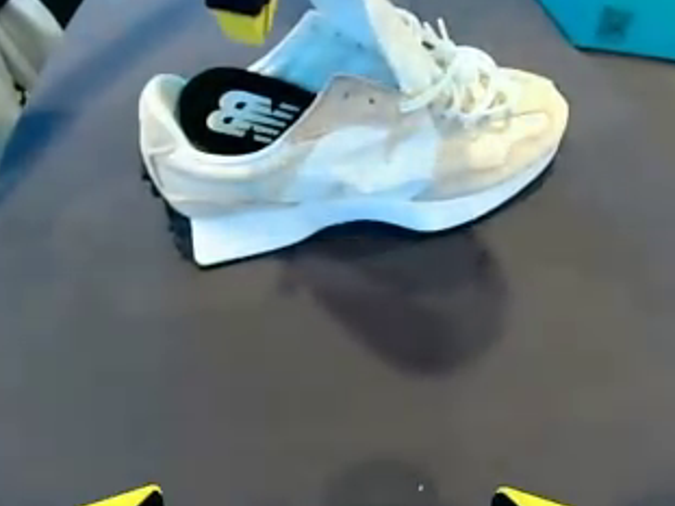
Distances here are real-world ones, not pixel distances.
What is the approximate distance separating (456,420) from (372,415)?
1.91 inches

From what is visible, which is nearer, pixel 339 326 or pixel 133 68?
pixel 339 326

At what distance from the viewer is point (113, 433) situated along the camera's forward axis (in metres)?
0.25

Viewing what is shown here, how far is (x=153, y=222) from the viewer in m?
0.33

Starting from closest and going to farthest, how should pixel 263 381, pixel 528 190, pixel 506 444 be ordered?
1. pixel 506 444
2. pixel 263 381
3. pixel 528 190

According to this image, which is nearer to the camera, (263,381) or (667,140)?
(263,381)

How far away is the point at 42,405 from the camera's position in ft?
0.87

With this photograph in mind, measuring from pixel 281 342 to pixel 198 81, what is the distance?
16.8cm

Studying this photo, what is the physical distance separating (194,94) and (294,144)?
76mm

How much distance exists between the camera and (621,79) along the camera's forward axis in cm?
38.2

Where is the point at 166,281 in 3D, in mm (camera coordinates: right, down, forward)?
(-120, 17, 304)

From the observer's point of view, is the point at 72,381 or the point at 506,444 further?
the point at 72,381

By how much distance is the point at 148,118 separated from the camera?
0.750ft

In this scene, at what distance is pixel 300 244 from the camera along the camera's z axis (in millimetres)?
307

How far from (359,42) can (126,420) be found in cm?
27.7

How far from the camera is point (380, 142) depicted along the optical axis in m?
0.25

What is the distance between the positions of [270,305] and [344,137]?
115 mm

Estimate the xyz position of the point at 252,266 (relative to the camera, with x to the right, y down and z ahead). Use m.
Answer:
(-0.056, 0.008, 0.302)

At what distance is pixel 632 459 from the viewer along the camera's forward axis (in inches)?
8.34

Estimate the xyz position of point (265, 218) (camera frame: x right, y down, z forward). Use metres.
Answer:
(-0.044, -0.022, 0.284)

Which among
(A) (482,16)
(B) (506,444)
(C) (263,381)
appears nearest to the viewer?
(B) (506,444)

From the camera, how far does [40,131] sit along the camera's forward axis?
42.6cm

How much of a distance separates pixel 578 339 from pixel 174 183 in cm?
26.0
